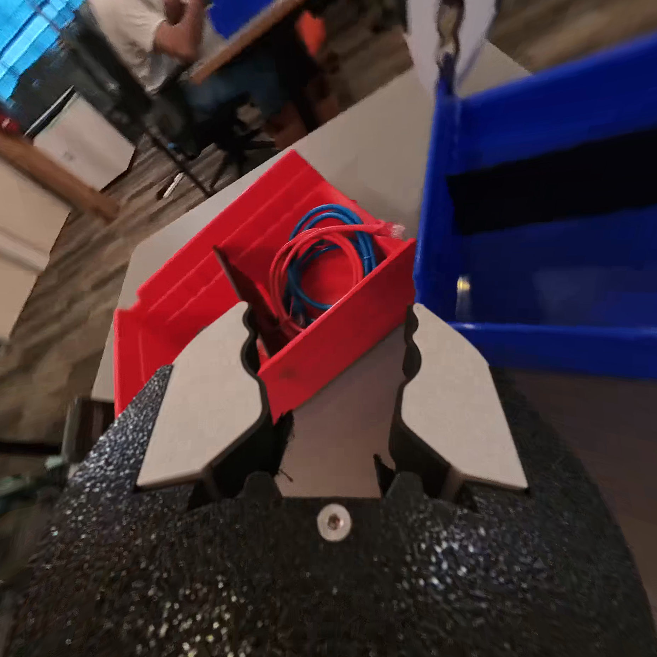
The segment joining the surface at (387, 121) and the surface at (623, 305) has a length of 0.391 meters.
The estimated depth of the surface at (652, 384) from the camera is 0.181 meters.
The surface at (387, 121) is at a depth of 0.425 meters.
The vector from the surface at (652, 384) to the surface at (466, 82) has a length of 0.421 meters.
